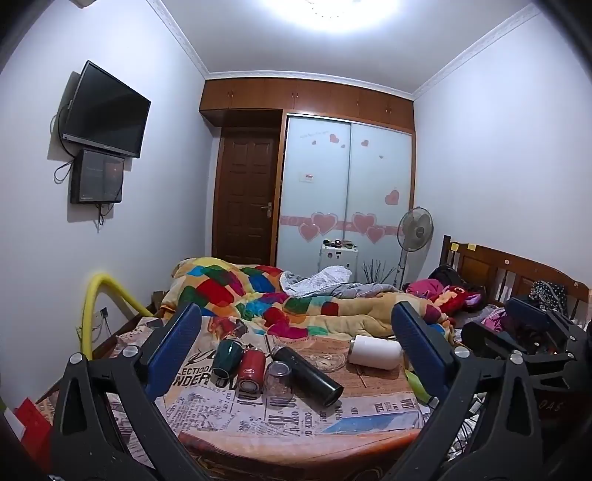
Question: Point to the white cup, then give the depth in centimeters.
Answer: (376, 352), 50.7 cm

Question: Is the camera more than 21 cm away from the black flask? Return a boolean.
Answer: True

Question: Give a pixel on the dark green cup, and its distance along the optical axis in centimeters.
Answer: (226, 358), 47.2 cm

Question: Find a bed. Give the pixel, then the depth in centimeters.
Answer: (333, 307), 101.5 cm

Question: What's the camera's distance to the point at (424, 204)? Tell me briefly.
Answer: The point at (424, 204) sits about 211.4 cm away.

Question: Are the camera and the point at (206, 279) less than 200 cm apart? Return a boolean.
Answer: True

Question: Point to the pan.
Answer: The camera can't see the pan from here.

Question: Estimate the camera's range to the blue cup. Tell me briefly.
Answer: I don't see a blue cup.

